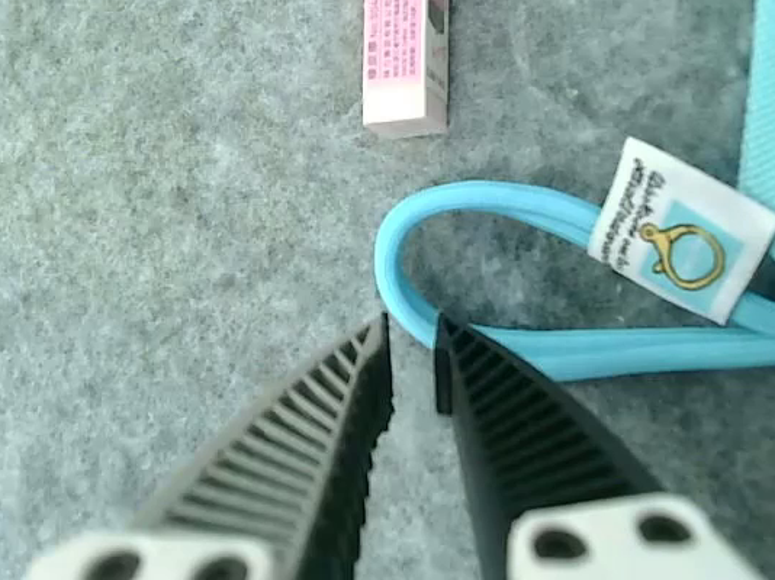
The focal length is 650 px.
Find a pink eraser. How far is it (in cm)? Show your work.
Location: (408, 6)
Opposite edges: (363, 11), (449, 11)
Apparent size = 449 - 363 = 86 px
Actual size: about 1.9 cm
Depth = focal length * actual size / apparent size = 650 * 1.9 / 86 = 14.4 cm
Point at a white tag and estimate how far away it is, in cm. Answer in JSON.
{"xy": [681, 234], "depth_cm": 11.7}
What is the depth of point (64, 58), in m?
0.194
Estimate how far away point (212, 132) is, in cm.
17.2
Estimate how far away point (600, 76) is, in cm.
13.9
